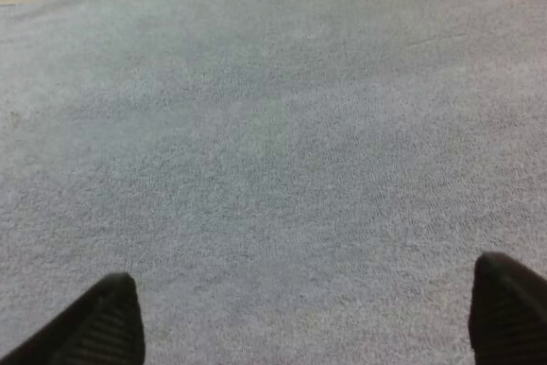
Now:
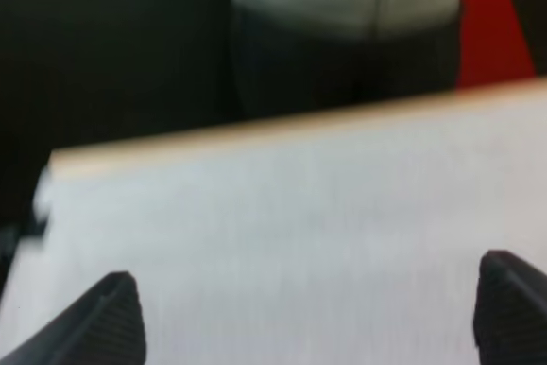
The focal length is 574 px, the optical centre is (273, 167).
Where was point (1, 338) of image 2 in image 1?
out of view
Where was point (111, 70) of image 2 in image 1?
out of view
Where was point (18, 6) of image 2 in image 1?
out of view
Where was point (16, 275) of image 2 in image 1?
out of view
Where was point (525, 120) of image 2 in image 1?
out of view
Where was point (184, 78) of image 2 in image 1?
out of view
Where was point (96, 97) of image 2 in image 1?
out of view
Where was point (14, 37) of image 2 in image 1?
out of view
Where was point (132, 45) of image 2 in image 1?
out of view
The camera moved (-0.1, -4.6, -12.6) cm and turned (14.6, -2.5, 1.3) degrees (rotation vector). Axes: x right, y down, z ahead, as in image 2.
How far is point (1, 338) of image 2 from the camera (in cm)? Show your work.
Same point in image 1: out of view, so can't triangulate
Depth ≈ 56.2 cm
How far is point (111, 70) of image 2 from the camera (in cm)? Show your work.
Same point in image 1: out of view, so can't triangulate
Depth ≈ 129.8 cm
